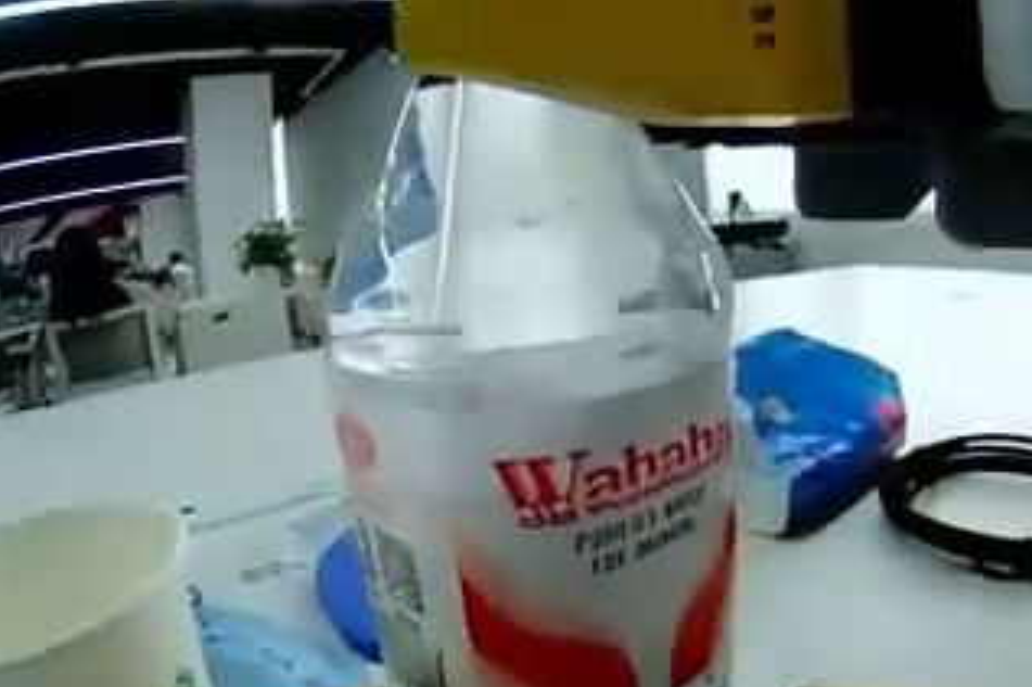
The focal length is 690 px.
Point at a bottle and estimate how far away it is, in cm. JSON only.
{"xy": [529, 294], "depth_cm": 8.2}
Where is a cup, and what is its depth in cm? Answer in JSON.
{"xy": [115, 659], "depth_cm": 8.8}
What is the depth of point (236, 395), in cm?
64.1
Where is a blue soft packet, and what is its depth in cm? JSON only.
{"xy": [818, 408], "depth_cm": 34.1}
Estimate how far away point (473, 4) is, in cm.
6.6
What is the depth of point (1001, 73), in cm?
6.3
